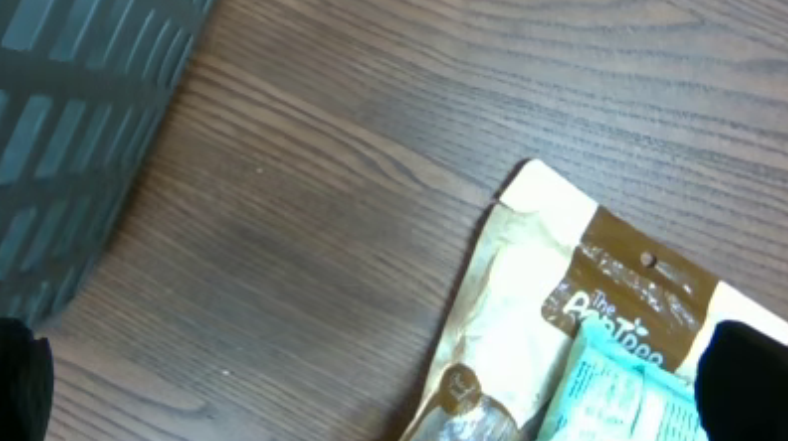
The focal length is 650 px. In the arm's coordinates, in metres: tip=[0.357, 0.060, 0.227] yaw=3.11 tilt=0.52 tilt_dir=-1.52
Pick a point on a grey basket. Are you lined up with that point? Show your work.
Grey basket: pixel (36, 2)
Where the gripper would land: (370, 224)
Gap right in the image ≈ -0.082 m
Gap up in the image ≈ 0.069 m
Image right, in the arm's axes = (cos(yaw), sin(yaw)) = (cos(3.11), sin(3.11)) = (-1.000, 0.032)
Image up, in the arm's axes = (-sin(yaw), cos(yaw)) = (-0.032, -1.000)
Move = gap right × image right + gap up × image up = -0.082 × (-1.000, 0.032) + 0.069 × (-0.032, -1.000) = (0.080, -0.072) m
Goal = tip + move = (0.357, 0.060) + (0.080, -0.072) = (0.437, -0.012) m
Distance to move = √(0.080² + (-0.072)²) = 0.108 m
Lined up (within 0.02 m)? 0.108 ≥ 0.02, so no
